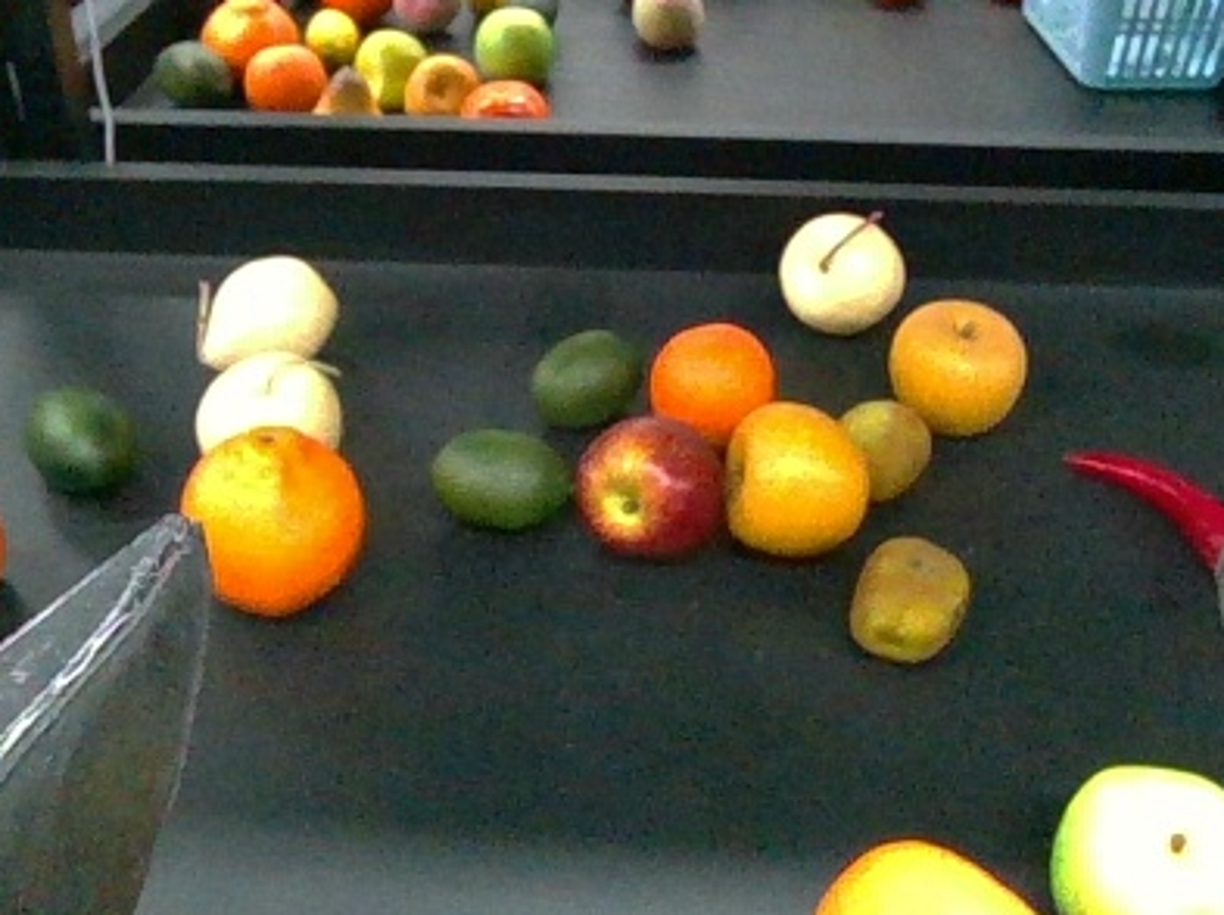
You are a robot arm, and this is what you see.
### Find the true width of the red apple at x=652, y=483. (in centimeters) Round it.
8 cm.

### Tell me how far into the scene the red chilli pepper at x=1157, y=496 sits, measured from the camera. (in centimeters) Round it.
75 cm.

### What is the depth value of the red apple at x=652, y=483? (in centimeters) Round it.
68 cm.

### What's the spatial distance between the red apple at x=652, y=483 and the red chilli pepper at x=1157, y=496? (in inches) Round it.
12 in.

